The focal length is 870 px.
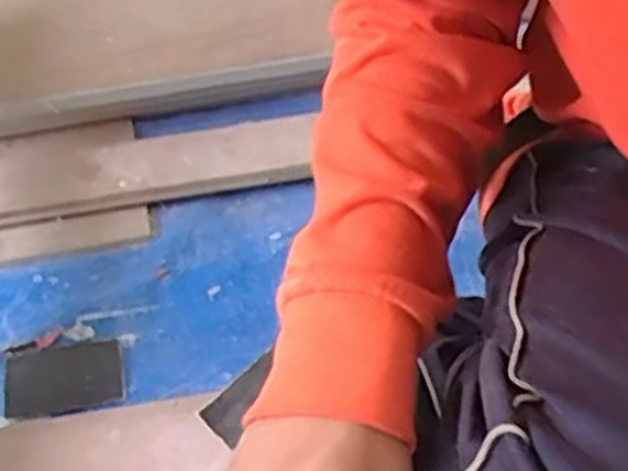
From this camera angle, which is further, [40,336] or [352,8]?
[40,336]

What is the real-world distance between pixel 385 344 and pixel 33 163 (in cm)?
67.8

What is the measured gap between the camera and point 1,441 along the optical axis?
64.7 cm

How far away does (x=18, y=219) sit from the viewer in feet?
2.75

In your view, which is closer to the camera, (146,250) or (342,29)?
(342,29)

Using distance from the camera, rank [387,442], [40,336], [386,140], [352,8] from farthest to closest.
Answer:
[40,336]
[352,8]
[386,140]
[387,442]

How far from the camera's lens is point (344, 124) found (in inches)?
14.67

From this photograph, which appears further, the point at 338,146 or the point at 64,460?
the point at 64,460

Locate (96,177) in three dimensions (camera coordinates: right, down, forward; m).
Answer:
(-0.219, -0.058, 0.862)

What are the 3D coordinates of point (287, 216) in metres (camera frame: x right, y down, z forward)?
(-0.026, -0.019, 0.843)

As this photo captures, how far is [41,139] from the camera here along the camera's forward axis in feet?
3.04

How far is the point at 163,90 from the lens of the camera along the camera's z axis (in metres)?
0.93

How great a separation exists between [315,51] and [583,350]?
2.325 feet

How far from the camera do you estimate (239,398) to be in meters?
0.64

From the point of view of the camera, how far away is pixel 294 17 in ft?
3.20

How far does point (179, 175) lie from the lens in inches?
33.34

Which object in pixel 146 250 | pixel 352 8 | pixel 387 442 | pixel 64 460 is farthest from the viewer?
pixel 146 250

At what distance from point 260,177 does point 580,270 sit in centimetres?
57.0

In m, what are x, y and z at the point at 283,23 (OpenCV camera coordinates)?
(-0.034, -0.235, 0.958)

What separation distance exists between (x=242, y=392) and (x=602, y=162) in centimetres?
34.3

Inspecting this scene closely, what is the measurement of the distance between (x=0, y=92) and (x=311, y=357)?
2.281 feet

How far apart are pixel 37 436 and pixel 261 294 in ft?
0.75

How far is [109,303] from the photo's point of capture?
771 mm
